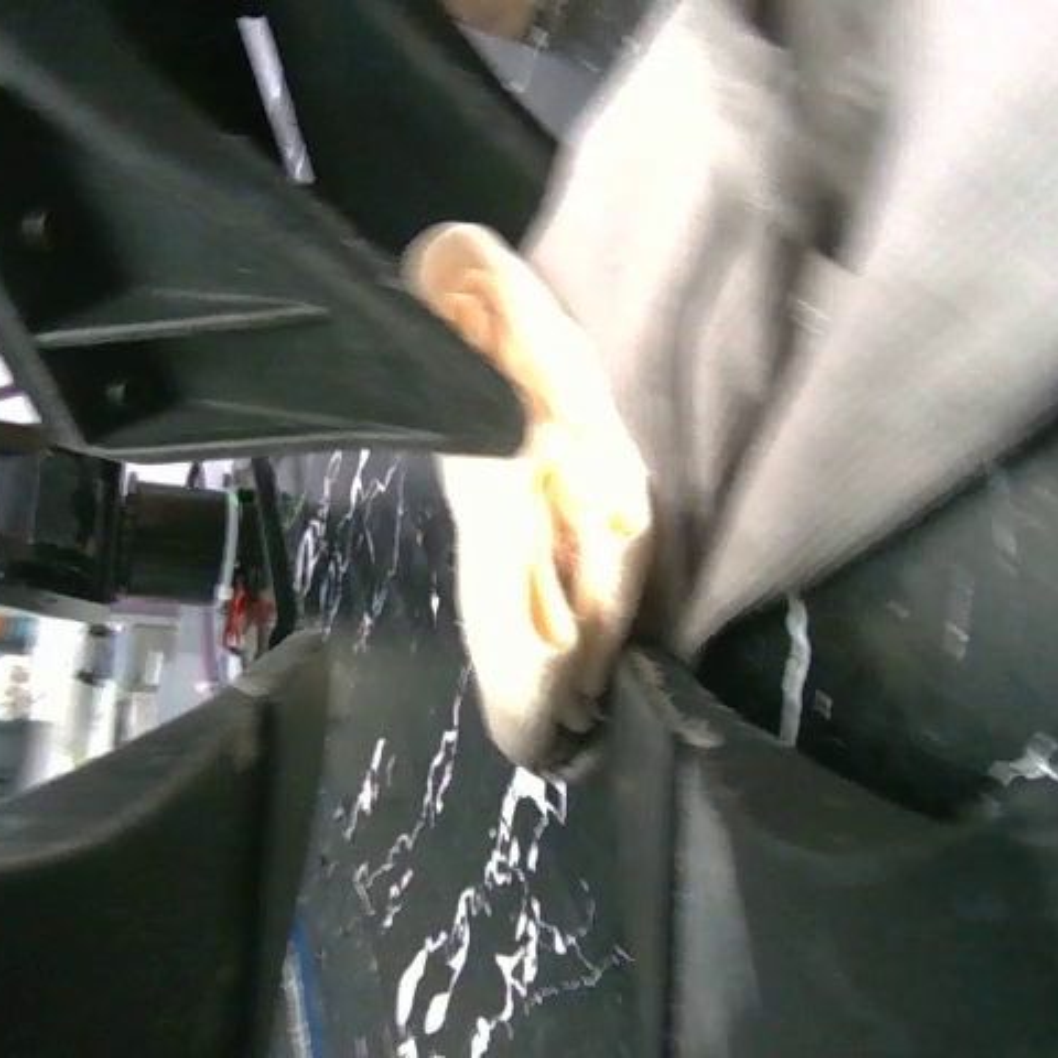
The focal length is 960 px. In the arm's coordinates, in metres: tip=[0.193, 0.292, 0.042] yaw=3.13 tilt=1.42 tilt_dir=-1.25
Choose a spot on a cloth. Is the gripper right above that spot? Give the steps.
Cloth: pixel (552, 508)
Where the gripper would land: (471, 652)
Error right in the image ≈ 0.019 m
Error up in the image ≈ 0.018 m
Image right, in the arm's axes = (cos(yaw), sin(yaw)) = (cos(3.13), sin(3.13)) = (-1.000, 0.012)
Image up, in the arm's axes = (-sin(yaw), cos(yaw)) = (-0.012, -1.000)
Move = error right * image right + error up * image up = 0.019 * (-1.000, 0.012) + 0.018 * (-0.012, -1.000) = (-0.019, -0.018) m
Target = tip + move = (0.193, 0.292) + (-0.019, -0.018) = (0.174, 0.274) m
Distance to move = sqrt((-0.019)^2 + (-0.018)^2) = 0.026 m
Lined up (within 0.02 m)? 0.026 >= 0.02, so no
